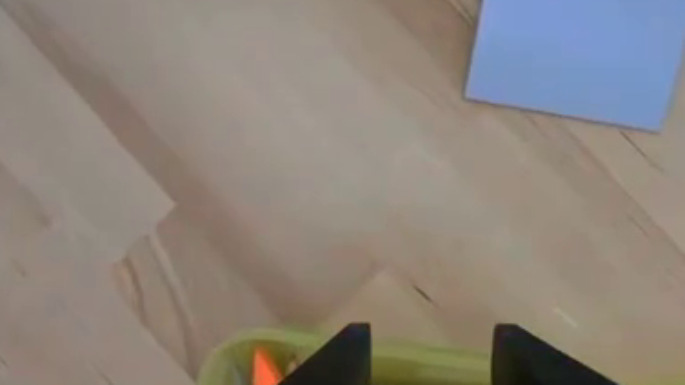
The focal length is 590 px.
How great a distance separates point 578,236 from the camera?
0.227 meters

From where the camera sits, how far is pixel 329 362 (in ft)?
0.279

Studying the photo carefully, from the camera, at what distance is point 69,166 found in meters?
0.264

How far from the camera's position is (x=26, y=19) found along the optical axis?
0.272 meters

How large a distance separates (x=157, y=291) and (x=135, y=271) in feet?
0.042

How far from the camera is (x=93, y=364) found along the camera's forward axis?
0.256m

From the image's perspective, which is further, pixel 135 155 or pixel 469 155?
pixel 135 155

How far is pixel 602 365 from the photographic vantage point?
8.71 inches

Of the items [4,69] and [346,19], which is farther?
[4,69]

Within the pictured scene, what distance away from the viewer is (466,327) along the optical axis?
0.231 m

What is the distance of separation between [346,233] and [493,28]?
9.9cm

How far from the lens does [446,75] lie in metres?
0.240

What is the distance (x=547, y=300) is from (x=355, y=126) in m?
0.105

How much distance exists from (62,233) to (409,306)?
0.153m

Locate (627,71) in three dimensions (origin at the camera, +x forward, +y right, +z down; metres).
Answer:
(0.223, 0.110, -0.046)

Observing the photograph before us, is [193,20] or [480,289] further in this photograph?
[193,20]

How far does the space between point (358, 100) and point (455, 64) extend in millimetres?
41

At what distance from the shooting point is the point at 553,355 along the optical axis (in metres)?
0.087

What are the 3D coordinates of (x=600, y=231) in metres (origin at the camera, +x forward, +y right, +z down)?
(0.226, 0.102, 0.015)

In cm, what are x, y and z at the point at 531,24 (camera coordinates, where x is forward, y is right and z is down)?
(22.9, 7.3, -6.4)

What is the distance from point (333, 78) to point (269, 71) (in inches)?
1.06
